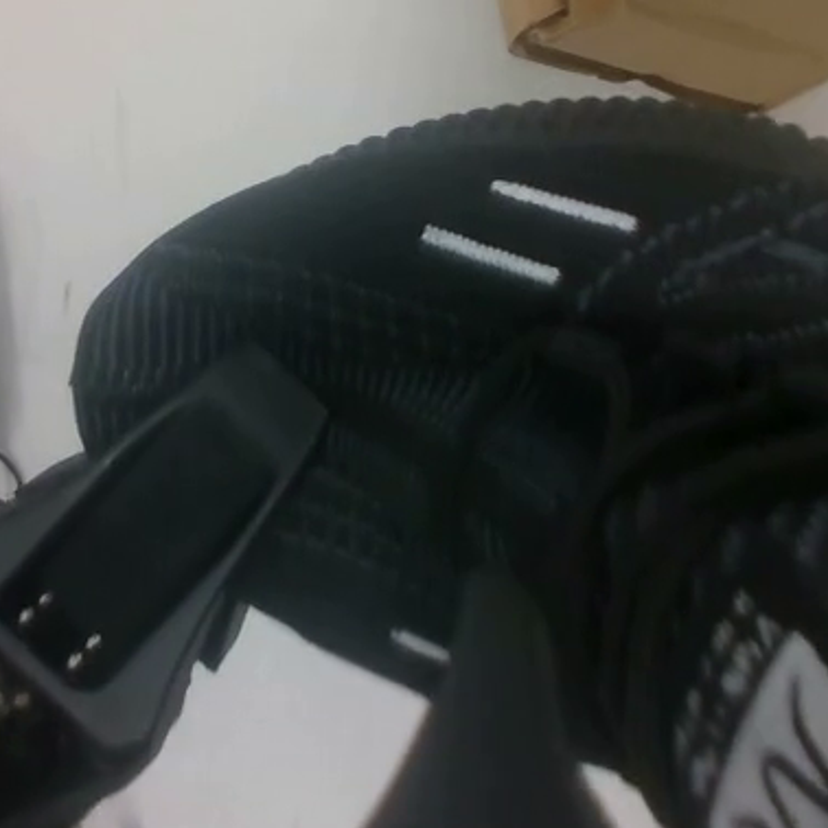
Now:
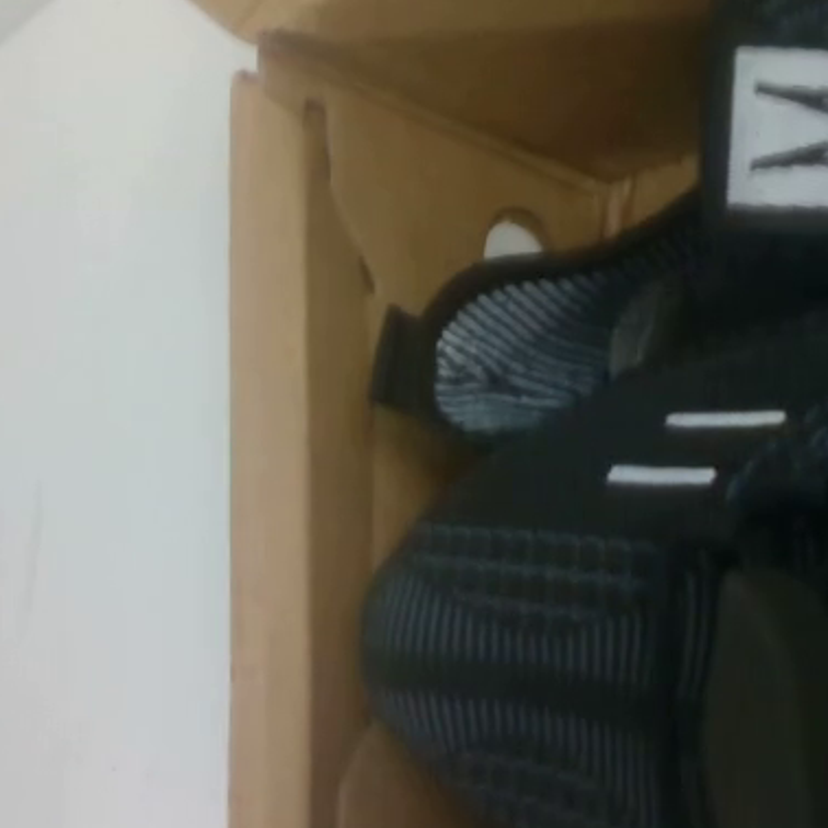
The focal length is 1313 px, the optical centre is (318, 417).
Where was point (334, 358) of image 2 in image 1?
out of view
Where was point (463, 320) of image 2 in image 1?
out of view
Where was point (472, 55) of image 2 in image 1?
out of view
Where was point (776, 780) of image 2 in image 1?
on the gripper
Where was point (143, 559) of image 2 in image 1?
[231, 93]
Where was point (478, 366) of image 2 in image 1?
out of view
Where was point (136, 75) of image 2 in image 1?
out of view
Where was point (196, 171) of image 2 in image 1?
out of view
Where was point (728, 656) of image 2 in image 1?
on the gripper
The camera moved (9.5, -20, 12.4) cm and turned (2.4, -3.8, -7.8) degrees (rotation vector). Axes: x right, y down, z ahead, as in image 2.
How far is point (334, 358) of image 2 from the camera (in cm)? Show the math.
Same point in image 1: out of view, so can't triangulate
Depth by eye ~ 30.0 cm
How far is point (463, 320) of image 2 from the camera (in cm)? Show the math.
Same point in image 1: out of view, so can't triangulate
Depth by eye ~ 27.0 cm
